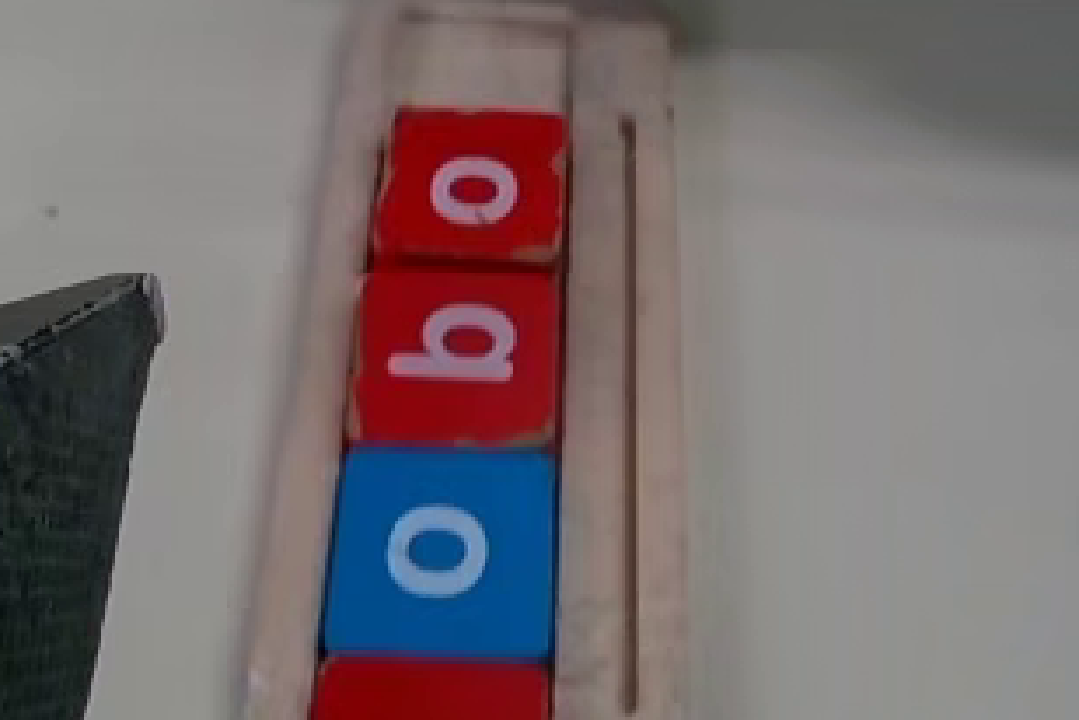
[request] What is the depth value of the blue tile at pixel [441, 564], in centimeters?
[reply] 18.9 cm
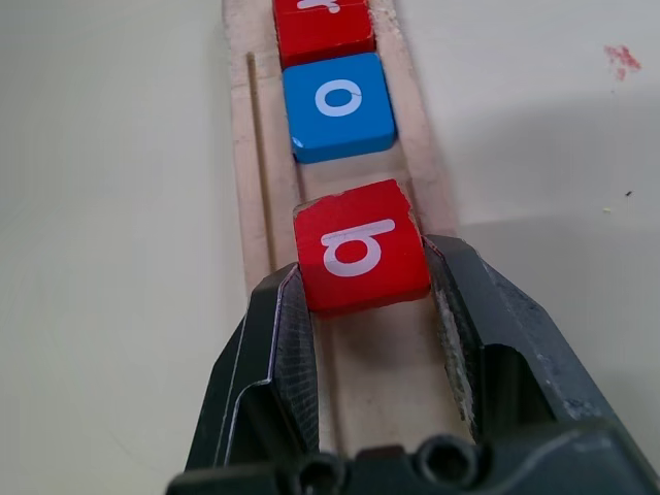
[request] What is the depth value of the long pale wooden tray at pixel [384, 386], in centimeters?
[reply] 10.4 cm
